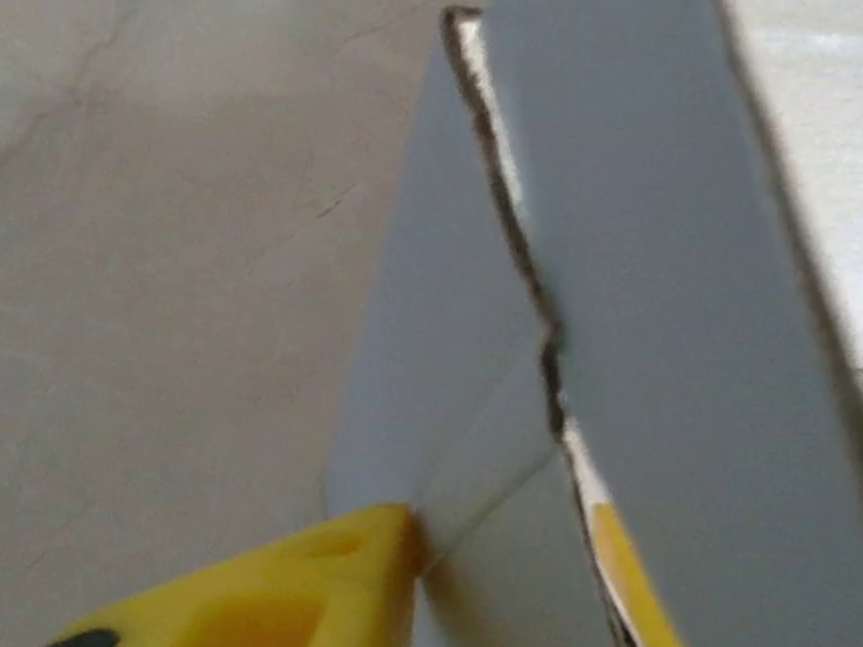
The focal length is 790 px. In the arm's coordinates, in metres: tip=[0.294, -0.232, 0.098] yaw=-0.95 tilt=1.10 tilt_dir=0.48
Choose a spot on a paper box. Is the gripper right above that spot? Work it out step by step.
Paper box: at (599, 277)
Spot straight below the gripper: (503, 548)
Error right in the image ≈ -0.006 m, ignoring height (the point only appears right of the landing spot because of the viewpoint)
Error up in the image ≈ 0.008 m
Image right, in the arm's axes = (cos(yaw), sin(yaw)) = (cos(-0.95), sin(-0.95)) = (0.582, -0.813)
Image up, in the arm's axes = (-sin(yaw), cos(yaw)) = (0.813, 0.582)
Move = error right * image right + error up * image up = -0.006 * (0.582, -0.813) + 0.008 * (0.813, 0.582) = (0.003, 0.010) m
Goal = tip + move = (0.294, -0.232) + (0.003, 0.010) = (0.297, -0.222) m
Length of the move = sqrt(0.003^2 + 0.010^2) = 0.010 m
Lined up (within 0.02 m)? 0.010 < 0.02, so yes
